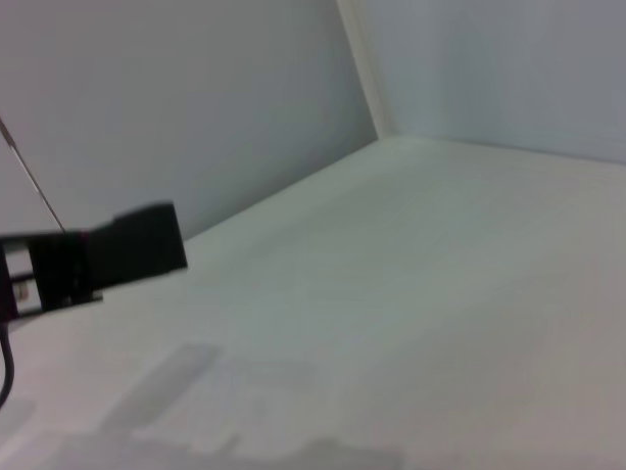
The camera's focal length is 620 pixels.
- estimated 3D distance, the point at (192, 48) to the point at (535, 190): 0.42 metres
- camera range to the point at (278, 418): 0.41 metres
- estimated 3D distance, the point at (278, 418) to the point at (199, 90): 0.47 metres
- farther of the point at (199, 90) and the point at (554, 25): The point at (199, 90)
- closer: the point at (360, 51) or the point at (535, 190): The point at (535, 190)
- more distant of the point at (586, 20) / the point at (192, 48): The point at (192, 48)
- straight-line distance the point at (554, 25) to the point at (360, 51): 0.32 metres
